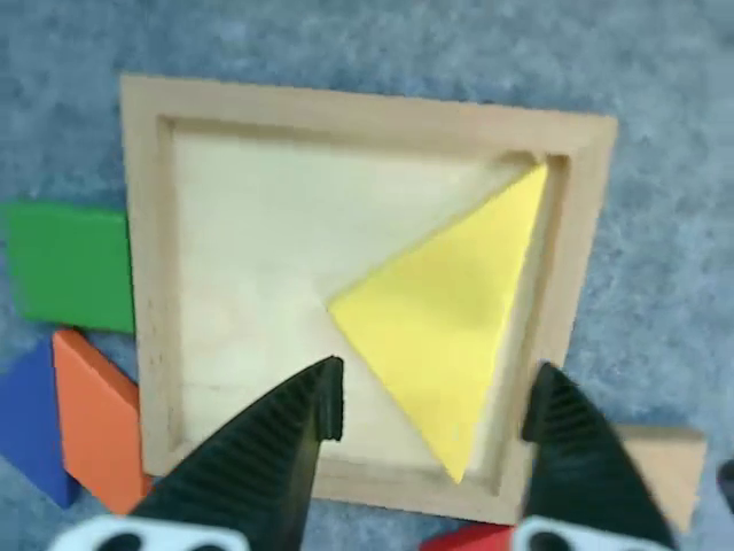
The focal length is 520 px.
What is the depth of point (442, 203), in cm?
13.7
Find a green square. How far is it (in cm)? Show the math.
Position in the image: (68, 266)
Edge pixels: (8, 268), (131, 268)
Span in the image = 131 − 8 = 123 px
True span ≈ 3.5 cm
Distance = focal length × true span ÷ span in the image = 520 × 3.5 ÷ 123 = 14.8 cm
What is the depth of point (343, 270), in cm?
14.5
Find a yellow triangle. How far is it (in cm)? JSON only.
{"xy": [460, 310], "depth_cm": 14.0}
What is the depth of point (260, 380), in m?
0.158
